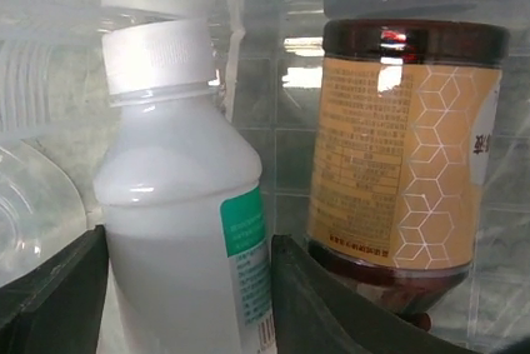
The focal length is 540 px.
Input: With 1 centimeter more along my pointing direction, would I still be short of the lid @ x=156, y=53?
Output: Yep
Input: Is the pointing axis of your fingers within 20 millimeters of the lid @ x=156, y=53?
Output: Nope
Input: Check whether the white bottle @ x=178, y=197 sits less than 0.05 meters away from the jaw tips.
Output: Yep
